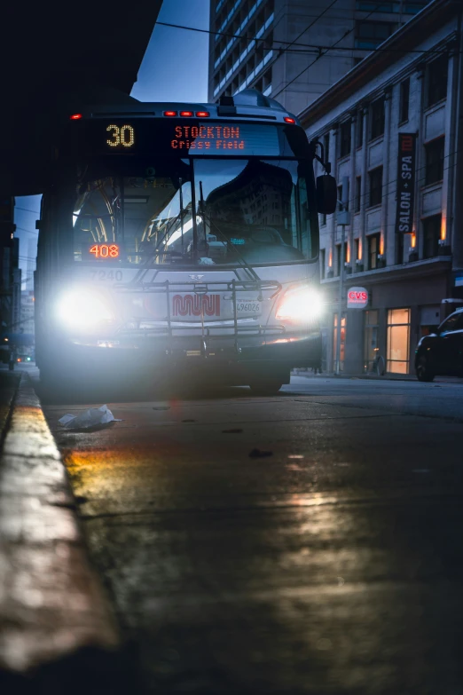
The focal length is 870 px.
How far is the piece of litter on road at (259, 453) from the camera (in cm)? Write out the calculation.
Edges: (248, 454), (272, 453)
Actual size ≈ 13.7 cm
Size in the image = √((272 − 248)² + (454 − 453)²) = 24 px
Depth = focal length × actual size ÷ size in the image = 870 × 13.7 ÷ 24 = 496.6 cm
